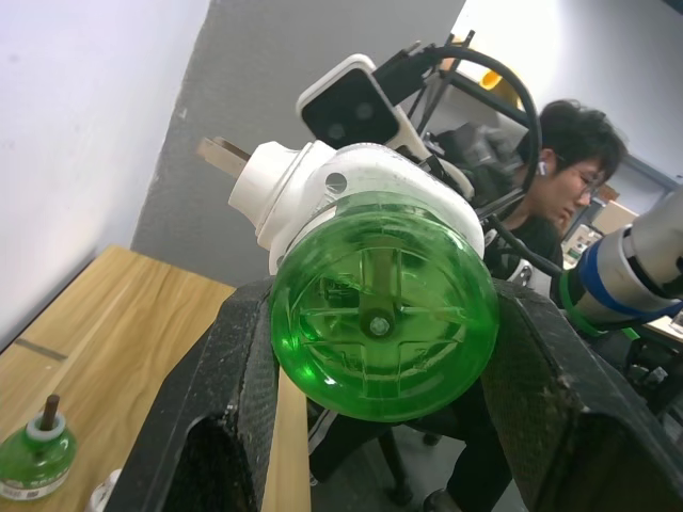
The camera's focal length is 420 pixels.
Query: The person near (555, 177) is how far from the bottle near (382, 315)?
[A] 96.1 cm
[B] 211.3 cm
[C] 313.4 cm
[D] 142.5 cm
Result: [A]
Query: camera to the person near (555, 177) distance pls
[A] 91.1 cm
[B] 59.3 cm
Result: [A]
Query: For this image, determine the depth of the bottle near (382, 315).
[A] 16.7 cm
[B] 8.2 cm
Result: [B]
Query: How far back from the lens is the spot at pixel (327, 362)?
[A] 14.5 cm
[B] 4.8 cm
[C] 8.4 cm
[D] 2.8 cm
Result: [C]
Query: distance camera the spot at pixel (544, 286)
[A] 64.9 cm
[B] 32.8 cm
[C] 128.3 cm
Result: [B]
